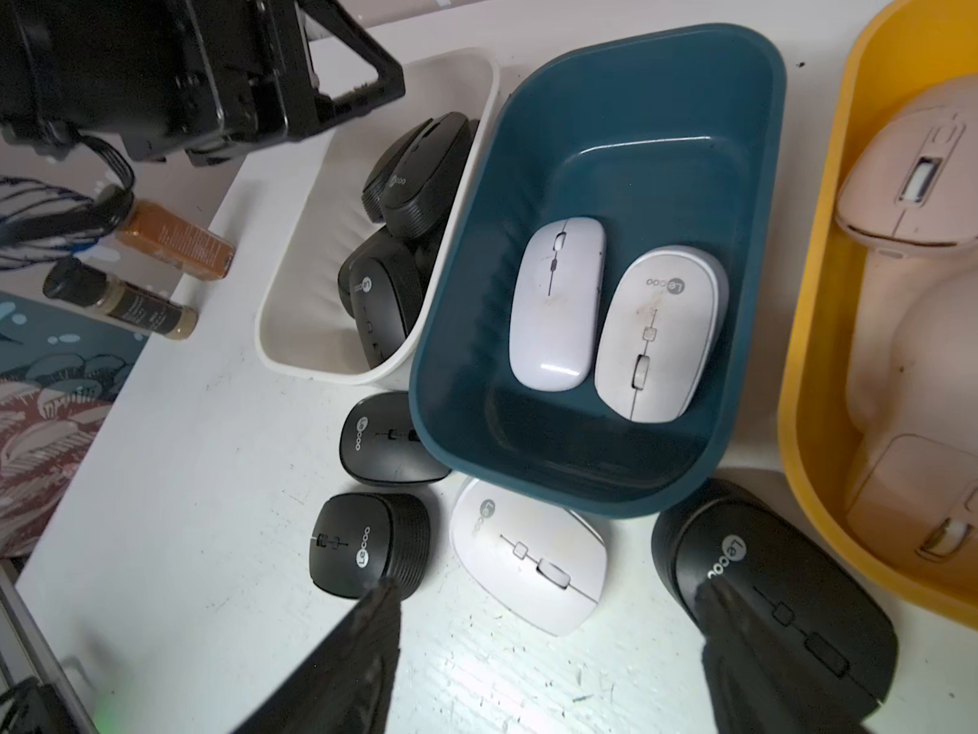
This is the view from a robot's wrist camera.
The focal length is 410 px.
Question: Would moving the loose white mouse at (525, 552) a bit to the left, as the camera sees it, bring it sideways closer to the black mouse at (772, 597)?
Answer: No

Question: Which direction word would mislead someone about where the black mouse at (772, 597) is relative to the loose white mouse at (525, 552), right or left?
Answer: Left

